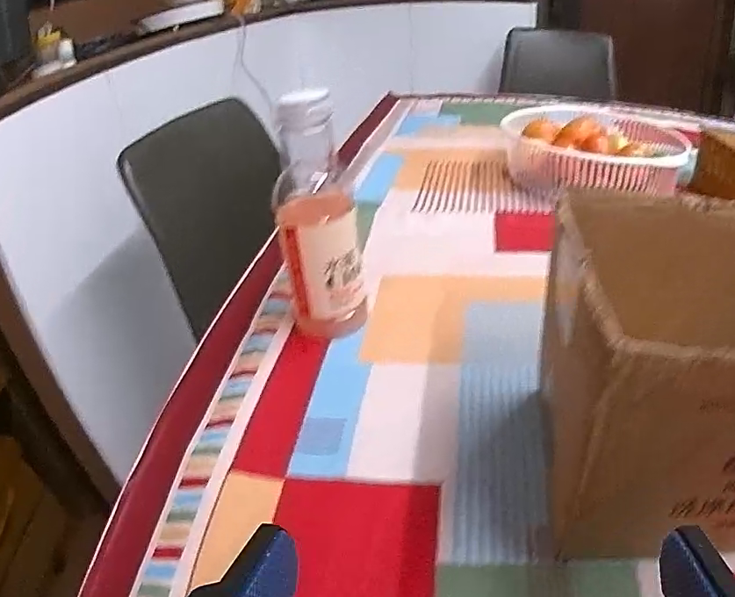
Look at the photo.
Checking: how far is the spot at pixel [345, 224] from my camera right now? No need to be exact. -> 0.40 m
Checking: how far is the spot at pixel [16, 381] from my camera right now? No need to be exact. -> 0.90 m
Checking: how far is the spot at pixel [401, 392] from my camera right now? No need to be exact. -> 0.38 m
